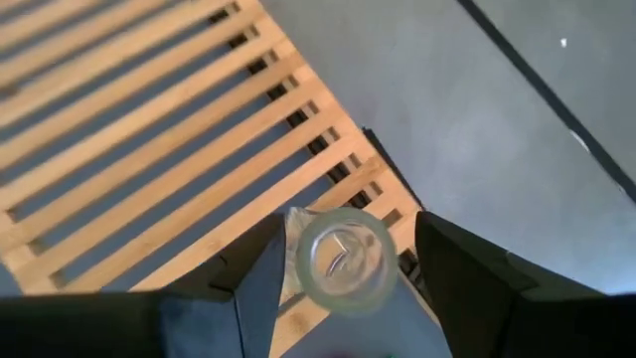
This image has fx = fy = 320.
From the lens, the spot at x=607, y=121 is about 1.52 m away.
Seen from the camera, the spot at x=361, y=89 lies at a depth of 1.37 m.
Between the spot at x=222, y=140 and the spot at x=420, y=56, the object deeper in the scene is the spot at x=420, y=56.
